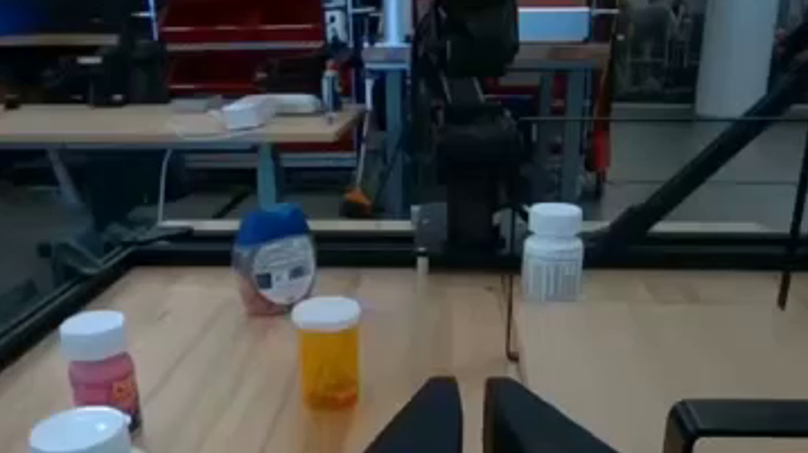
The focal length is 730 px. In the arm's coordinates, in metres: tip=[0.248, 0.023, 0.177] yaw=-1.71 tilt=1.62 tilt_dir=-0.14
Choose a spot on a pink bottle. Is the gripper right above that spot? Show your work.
Pink bottle: at (91, 332)
Going straight down, the gripper lands: below the image
Offset right in the image ≈ -0.204 m
Offset up in the image ≈ 0.307 m
Image right, in the arm's axes = (cos(yaw), sin(yaw)) = (cos(-1.71), sin(-1.71)) = (-0.139, -0.990)
Image up, in the arm's axes = (-sin(yaw), cos(yaw)) = (0.990, -0.139)
Move = offset right · image right + offset up · image up = -0.204 · (-0.139, -0.990) + 0.307 · (0.990, -0.139) = (0.332, 0.159) m
Goal = tip + move = (0.248, 0.023) + (0.332, 0.159) = (0.580, 0.182) m
Length of the move = √(0.332² + 0.159²) = 0.368 m
Lined up (within 0.02 m)? 0.368 ≥ 0.02, so no
